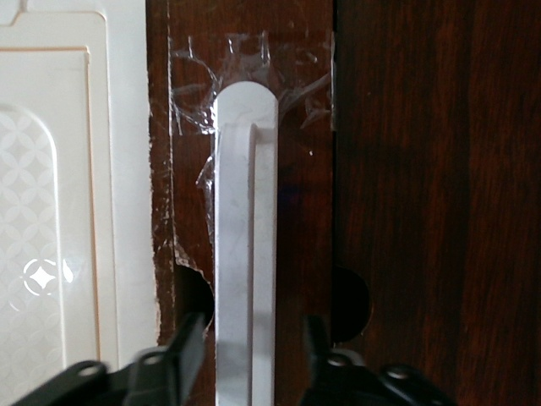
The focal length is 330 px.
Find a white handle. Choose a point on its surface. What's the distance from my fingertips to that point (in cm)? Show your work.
Where the fingertips would meet: at (248, 312), depth ≈ 16.3 cm
White handle: at (247, 106), depth ≈ 15.0 cm
Ahead = object depth - fingertip depth = 15.0 - 16.3 = -1.3 cm
Right of the fingertips ≈ 0.0 cm
Down from the fingertips ≈ -9.9 cm
Total distance = √(ahead² + right² + down²) = √((-1.3)² + 0.0² + (-9.9)²) = 10.0 cm
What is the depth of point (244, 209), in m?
0.14
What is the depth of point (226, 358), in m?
0.15
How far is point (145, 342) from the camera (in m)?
0.20
